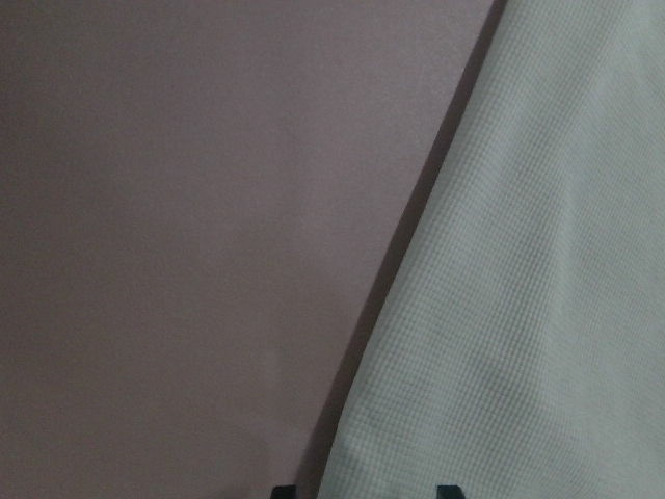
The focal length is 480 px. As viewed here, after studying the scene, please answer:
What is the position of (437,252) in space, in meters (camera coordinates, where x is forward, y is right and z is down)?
(0.177, 0.038, 0.000)

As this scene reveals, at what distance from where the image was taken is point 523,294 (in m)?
0.190

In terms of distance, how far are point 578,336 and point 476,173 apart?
8.6 centimetres

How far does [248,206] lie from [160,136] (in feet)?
0.108

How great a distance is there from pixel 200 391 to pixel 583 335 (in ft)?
0.525

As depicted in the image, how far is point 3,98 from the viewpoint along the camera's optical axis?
12.8cm

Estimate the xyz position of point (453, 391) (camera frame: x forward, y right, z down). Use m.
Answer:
(0.180, 0.045, 0.052)

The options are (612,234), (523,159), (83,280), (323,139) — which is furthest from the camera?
(612,234)

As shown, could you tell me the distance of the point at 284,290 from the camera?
160 mm

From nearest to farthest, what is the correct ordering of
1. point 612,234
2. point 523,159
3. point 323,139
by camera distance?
1. point 323,139
2. point 523,159
3. point 612,234

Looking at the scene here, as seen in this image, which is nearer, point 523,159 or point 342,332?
point 342,332

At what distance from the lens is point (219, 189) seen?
0.150 meters

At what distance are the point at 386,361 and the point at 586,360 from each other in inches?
3.89

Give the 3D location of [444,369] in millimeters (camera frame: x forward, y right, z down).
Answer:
(178, 41, 43)

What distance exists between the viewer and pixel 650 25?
0.217m

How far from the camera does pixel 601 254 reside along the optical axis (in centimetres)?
21.1

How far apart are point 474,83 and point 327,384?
124 millimetres

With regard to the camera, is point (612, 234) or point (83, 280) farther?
point (612, 234)

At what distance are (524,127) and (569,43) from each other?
43 millimetres

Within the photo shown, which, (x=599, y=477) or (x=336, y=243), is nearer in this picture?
(x=336, y=243)

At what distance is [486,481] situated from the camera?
186mm

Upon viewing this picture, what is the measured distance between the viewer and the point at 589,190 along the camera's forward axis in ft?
0.676

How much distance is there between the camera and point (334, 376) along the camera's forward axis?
0.168 m
